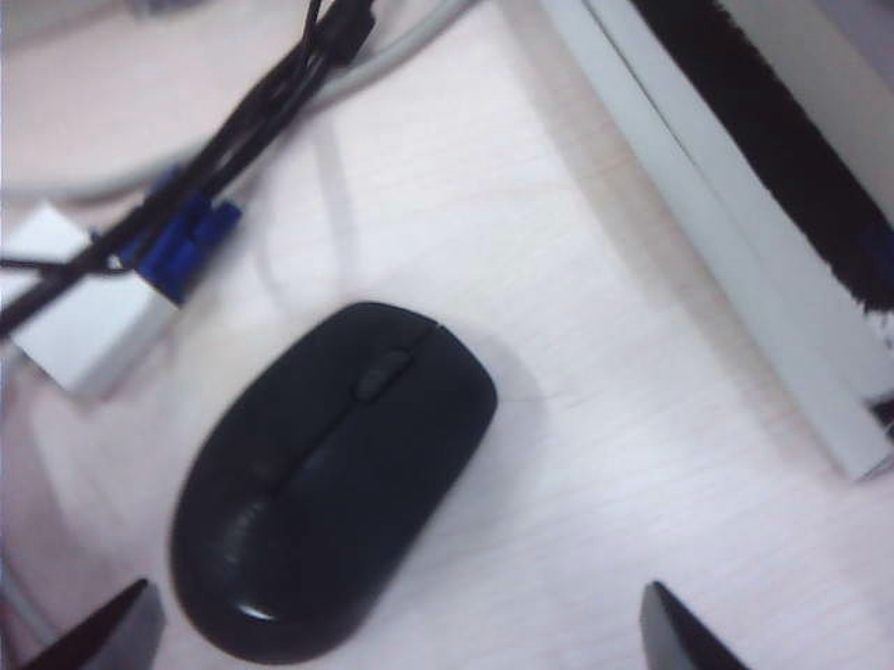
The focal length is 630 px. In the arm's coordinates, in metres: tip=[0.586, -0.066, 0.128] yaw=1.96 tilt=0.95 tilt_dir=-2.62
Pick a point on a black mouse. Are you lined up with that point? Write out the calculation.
Black mouse: pixel (314, 482)
Spot straight below the gripper: (475, 610)
Gap right in the picture ≈ -0.033 m
Gap up in the picture ≈ 0.027 m
Picture right, in the arm's axes = (cos(yaw), sin(yaw)) = (cos(1.96), sin(1.96)) = (-0.379, 0.925)
Picture up, in the arm's axes = (-sin(yaw), cos(yaw)) = (-0.925, -0.379)
Move = gap right × picture right + gap up × picture up = -0.033 × (-0.379, 0.925) + 0.027 × (-0.925, -0.379) = (-0.012, -0.041) m
Target = tip + move = (0.586, -0.066) + (-0.012, -0.041) = (0.574, -0.107) m
Length of the move = √((-0.012)² + (-0.041)²) = 0.043 m
Lined up (within 0.02 m)? 0.043 ≥ 0.02, so no
